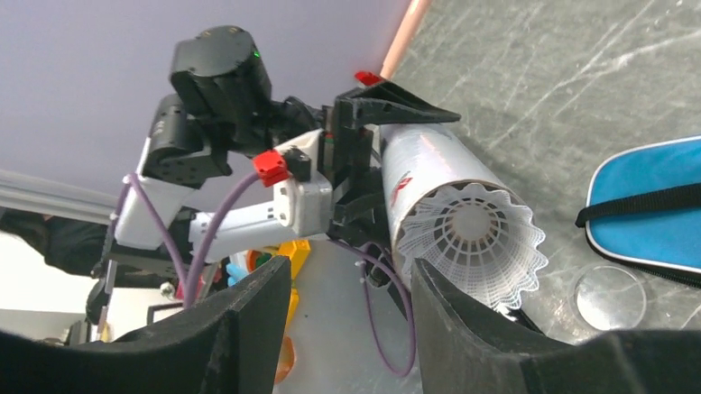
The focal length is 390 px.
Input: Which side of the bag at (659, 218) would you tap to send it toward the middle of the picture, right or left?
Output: right
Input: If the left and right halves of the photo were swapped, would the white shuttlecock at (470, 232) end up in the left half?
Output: yes
